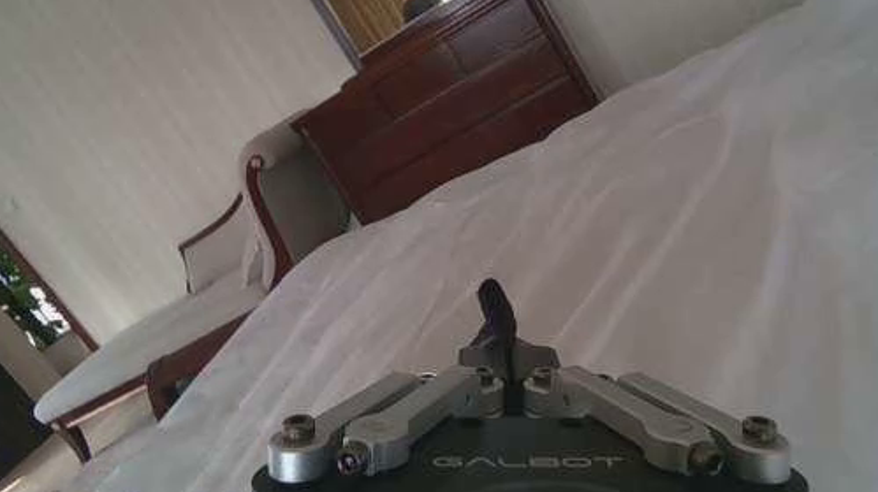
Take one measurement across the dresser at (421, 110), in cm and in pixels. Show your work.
True size: about 114.8 cm
Edges: (320, 161), (564, 39)
Size in the image = sqrt((564 - 320)^2 + (161 - 39)^2) = 273 px
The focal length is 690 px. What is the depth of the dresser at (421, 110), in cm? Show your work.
Distance = focal length * true size / size in the image = 690 * 114.8 / 273 = 290.2 cm
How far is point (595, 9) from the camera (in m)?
3.059
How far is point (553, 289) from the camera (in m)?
0.653
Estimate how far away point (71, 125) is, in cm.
361.2
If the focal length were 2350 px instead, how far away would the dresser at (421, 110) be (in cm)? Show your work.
Distance = focal length * true size / size in the image = 2350 * 114.8 / 273 = 988.2 cm
